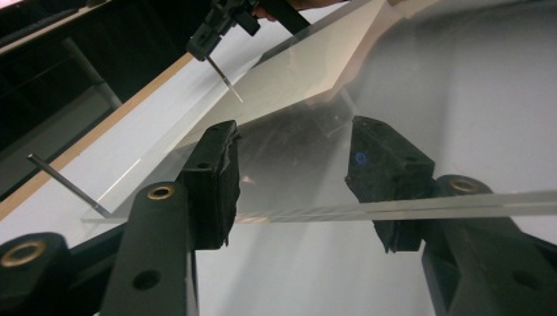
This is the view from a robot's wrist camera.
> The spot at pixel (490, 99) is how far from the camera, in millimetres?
216 millimetres
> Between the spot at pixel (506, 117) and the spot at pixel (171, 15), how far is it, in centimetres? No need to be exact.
146 centimetres
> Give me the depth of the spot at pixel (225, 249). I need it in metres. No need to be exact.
0.19 metres
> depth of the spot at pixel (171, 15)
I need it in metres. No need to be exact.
1.33 metres
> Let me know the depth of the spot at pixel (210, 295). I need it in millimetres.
167 millimetres
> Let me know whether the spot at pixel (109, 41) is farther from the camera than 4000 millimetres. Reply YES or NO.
NO
